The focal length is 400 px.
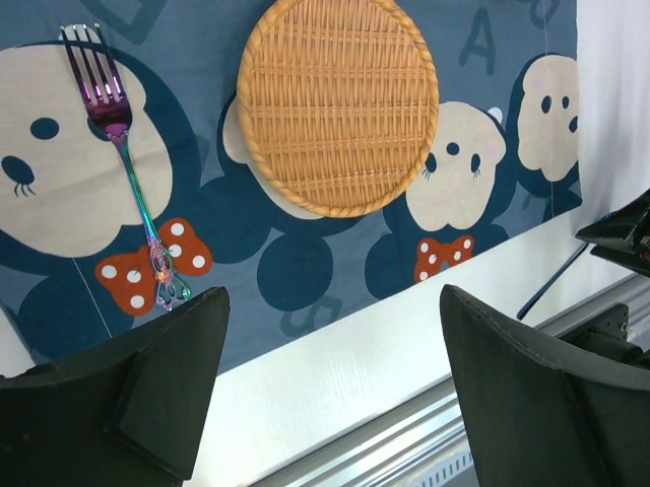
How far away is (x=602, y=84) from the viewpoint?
0.472m

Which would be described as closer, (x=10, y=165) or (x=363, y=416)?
(x=10, y=165)

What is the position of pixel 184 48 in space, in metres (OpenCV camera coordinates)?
(-0.101, -0.136, 0.272)

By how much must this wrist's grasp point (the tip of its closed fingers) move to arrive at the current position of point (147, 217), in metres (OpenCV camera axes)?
(-0.133, -0.038, 0.137)

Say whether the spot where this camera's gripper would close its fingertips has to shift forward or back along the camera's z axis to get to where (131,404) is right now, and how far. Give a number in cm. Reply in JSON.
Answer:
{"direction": "back", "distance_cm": 7.0}

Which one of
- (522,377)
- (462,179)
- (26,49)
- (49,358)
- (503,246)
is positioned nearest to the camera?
(522,377)

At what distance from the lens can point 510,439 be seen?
8.9cm

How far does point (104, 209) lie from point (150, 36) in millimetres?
121

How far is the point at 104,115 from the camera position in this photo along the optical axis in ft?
0.855

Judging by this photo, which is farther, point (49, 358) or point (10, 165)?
point (49, 358)

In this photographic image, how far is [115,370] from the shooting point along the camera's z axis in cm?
7.4

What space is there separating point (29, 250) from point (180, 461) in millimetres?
230

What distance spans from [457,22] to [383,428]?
424mm

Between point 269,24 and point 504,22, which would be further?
point 504,22

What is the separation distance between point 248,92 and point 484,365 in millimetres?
245

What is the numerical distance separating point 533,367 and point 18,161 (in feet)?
0.984

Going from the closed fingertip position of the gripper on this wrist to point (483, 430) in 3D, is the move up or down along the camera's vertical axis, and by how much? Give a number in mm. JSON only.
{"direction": "down", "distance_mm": 30}

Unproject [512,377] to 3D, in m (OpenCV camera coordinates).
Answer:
(0.040, 0.030, 0.087)

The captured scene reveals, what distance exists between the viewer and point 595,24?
17.47 inches

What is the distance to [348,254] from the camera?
1.213ft

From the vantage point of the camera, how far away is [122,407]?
7.6cm

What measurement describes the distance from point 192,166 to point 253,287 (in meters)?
0.110

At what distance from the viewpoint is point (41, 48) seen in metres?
0.239

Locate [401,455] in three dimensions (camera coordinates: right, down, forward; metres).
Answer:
(0.085, 0.250, 0.466)

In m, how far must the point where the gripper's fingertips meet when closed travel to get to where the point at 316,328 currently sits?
0.232

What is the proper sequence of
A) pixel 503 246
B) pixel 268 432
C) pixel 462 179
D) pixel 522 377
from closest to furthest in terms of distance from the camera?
1. pixel 522 377
2. pixel 268 432
3. pixel 462 179
4. pixel 503 246

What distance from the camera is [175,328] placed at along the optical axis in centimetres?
10.1
